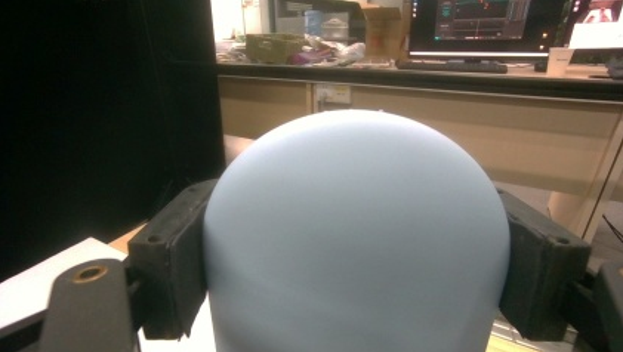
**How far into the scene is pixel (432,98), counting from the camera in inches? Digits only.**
53.2

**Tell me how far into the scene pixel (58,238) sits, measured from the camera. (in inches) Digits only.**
43.0

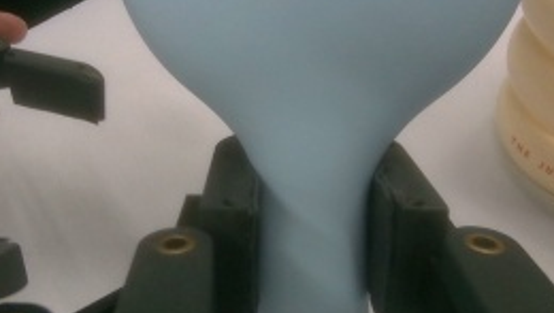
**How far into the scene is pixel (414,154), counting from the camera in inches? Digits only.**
9.6

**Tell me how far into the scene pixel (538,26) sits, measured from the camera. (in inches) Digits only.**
6.8

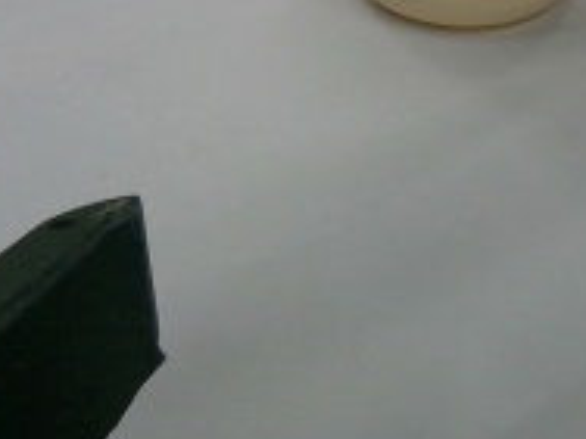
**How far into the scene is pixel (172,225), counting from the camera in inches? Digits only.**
8.5

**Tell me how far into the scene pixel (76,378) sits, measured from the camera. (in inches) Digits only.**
3.2

